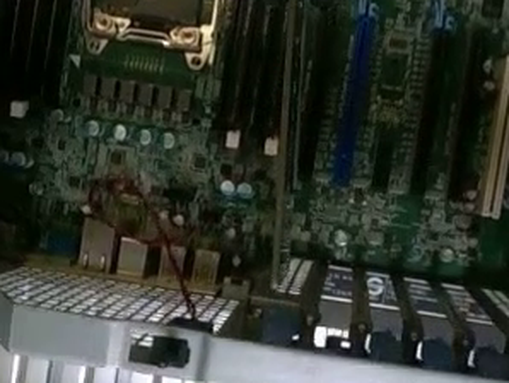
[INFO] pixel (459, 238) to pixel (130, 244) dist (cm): 17
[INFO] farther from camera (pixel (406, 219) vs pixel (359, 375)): pixel (406, 219)
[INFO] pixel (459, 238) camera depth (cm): 36
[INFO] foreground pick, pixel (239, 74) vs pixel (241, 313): pixel (241, 313)
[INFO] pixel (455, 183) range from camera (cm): 35
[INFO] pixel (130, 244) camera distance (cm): 36
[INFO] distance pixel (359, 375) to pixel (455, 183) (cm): 16
